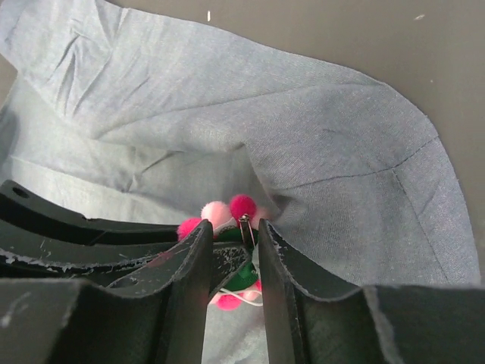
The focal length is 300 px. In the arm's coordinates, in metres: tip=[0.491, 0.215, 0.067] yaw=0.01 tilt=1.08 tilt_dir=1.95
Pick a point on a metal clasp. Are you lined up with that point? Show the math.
Metal clasp: pixel (245, 226)
Spot straight below the gripper: (243, 224)
Offset right in the image ≈ 0.000 m
Offset up in the image ≈ -0.002 m
Image right, in the arm's axes = (cos(yaw), sin(yaw)) = (cos(0.01), sin(0.01)) = (1.000, 0.010)
Image up, in the arm's axes = (-sin(yaw), cos(yaw)) = (-0.010, 1.000)
Move = offset right × image right + offset up × image up = 0.000 × (1.000, 0.010) + (-0.002) × (-0.010, 1.000) = (0.000, -0.002) m
Target = tip + move = (0.491, 0.215) + (0.000, -0.002) = (0.491, 0.213) m
Distance to move = √(0.000² + (-0.002)²) = 0.002 m
Lined up (within 0.02 m)? 0.002 < 0.02, so yes
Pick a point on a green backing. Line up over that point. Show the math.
Green backing: pixel (241, 279)
Spot straight below the gripper: (243, 224)
Offset right in the image ≈ -0.005 m
Offset up in the image ≈ -0.030 m
Image right, in the arm's axes = (cos(yaw), sin(yaw)) = (cos(0.01), sin(0.01)) = (1.000, 0.010)
Image up, in the arm's axes = (-sin(yaw), cos(yaw)) = (-0.010, 1.000)
Move = offset right × image right + offset up × image up = -0.005 × (1.000, 0.010) + (-0.030) × (-0.010, 1.000) = (-0.005, -0.030) m
Target = tip + move = (0.491, 0.215) + (-0.005, -0.030) = (0.486, 0.185) m
Distance to move = √((-0.005)² + (-0.030)²) = 0.030 m
Lined up before moving (within 0.02 m)? 0.030 ≥ 0.02, so no
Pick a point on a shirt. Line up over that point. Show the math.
Shirt: pixel (341, 152)
Spot straight below the gripper: (243, 224)
Offset right in the image ≈ 0.044 m
Offset up in the image ≈ 0.037 m
Image right, in the arm's axes = (cos(yaw), sin(yaw)) = (cos(0.01), sin(0.01)) = (1.000, 0.010)
Image up, in the arm's axes = (-sin(yaw), cos(yaw)) = (-0.010, 1.000)
Move = offset right × image right + offset up × image up = 0.044 × (1.000, 0.010) + 0.037 × (-0.010, 1.000) = (0.044, 0.037) m
Target = tip + move = (0.491, 0.215) + (0.044, 0.037) = (0.535, 0.252) m
Distance to move = √(0.044² + 0.037²) = 0.057 m
Lined up before moving (within 0.02 m)? 0.057 ≥ 0.02, so no
